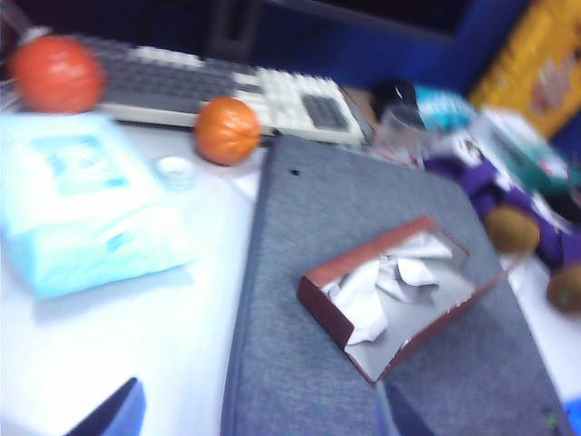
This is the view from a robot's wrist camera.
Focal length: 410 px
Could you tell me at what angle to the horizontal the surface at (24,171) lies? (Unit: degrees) roughly 3 degrees
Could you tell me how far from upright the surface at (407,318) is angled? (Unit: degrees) roughly 85 degrees
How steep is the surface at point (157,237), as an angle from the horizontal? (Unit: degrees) roughly 28 degrees
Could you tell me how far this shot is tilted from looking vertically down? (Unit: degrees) roughly 53 degrees
